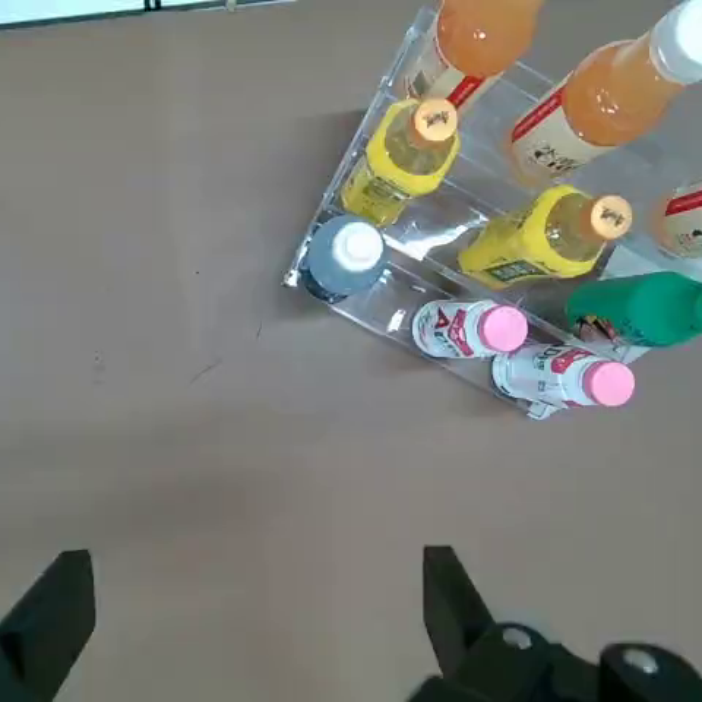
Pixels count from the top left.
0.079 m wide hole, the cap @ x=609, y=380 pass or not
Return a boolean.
True
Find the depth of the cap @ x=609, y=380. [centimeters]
49.0 cm
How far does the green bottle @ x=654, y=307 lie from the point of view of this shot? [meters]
0.464 m
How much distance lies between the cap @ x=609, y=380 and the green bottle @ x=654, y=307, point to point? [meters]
0.071 m
